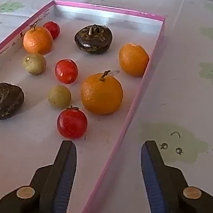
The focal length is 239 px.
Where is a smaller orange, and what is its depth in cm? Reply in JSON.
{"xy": [133, 59], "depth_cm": 26.1}
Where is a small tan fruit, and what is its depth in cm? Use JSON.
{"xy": [59, 96], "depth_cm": 23.5}
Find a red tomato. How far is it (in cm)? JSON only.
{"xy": [71, 122], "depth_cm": 20.9}
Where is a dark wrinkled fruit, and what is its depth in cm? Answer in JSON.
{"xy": [3, 100], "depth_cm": 22.0}
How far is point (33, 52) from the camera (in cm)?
27.6
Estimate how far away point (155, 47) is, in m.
0.276
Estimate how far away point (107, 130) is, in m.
0.226
